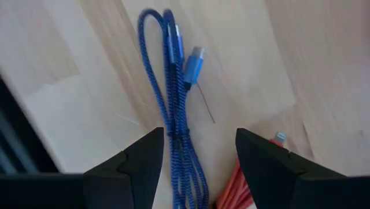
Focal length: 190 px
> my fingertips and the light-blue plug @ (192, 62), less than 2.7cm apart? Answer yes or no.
No
